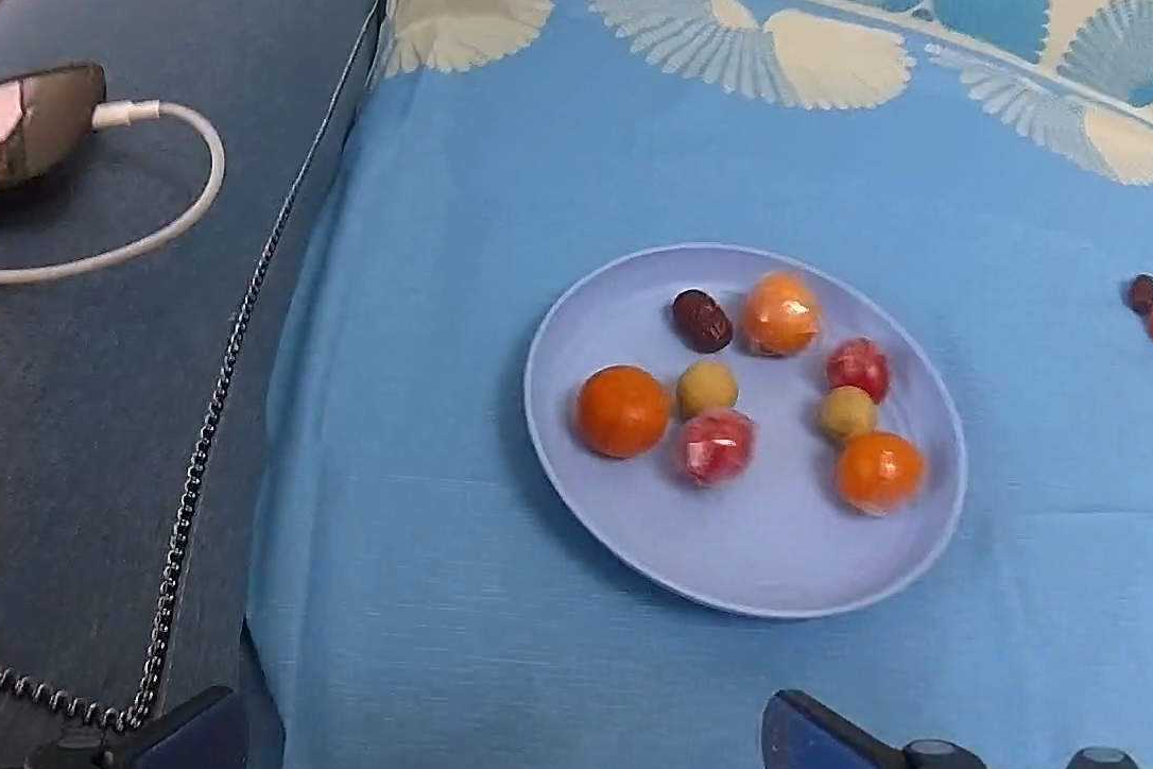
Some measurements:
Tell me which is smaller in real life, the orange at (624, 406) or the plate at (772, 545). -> orange
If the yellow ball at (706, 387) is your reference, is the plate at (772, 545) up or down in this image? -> down
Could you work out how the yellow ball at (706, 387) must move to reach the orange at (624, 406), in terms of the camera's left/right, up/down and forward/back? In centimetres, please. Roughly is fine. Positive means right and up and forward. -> -4, -1, -1
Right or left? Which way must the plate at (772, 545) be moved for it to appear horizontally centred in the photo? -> left
